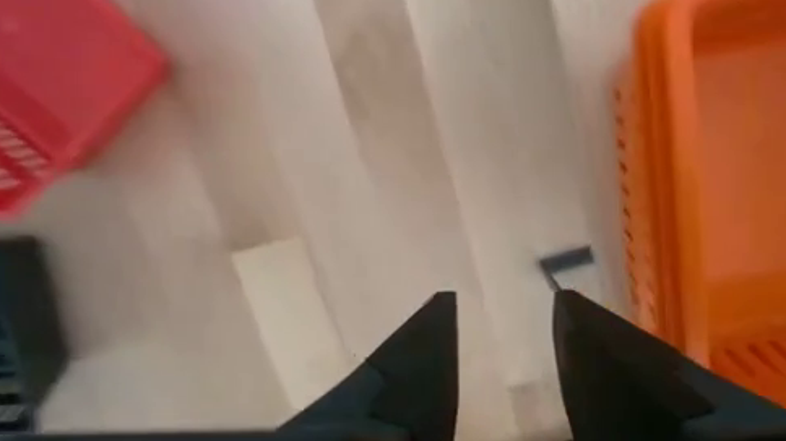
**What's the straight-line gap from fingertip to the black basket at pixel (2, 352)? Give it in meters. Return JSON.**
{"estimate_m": 0.34}

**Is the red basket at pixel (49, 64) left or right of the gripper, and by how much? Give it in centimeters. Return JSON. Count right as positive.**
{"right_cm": -23}

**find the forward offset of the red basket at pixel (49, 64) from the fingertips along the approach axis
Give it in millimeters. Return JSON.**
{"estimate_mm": 201}

